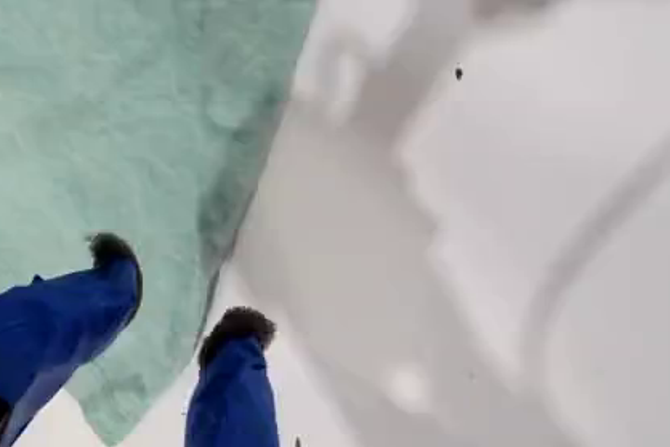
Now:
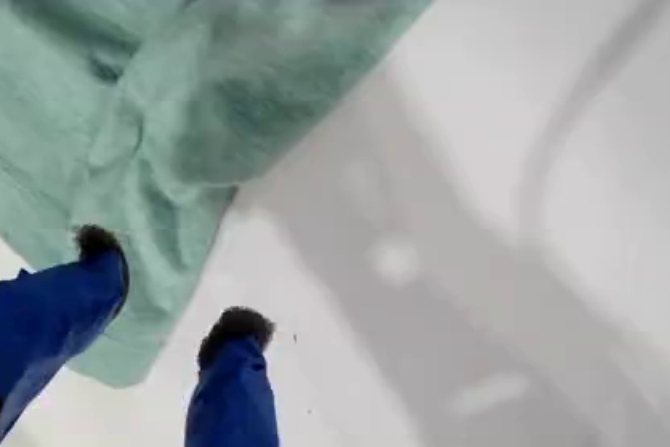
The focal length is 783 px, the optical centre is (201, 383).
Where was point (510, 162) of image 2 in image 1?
[296, 178]
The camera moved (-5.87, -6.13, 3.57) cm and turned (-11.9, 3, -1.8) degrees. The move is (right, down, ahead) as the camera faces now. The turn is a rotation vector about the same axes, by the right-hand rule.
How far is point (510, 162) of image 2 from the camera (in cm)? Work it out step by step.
Same point in image 1: (296, 178)
Lens distortion: small
Corrected for the turn = (296, 178) rotated by (11.9, -3, 1.8) degrees = (270, -4)
Shift in x = 270 - 510 = -240 px
Pixels from centre = 270 - 201 = 69 px
Depth = (focal length · move right - pixels from centre · move ahead) / shift = (783 · (-5.87) - 69 · 3.57) / (-240) = (-4596.21 - 246.33) / (-240) = -4842.54 / (-240) = 20.2 cm
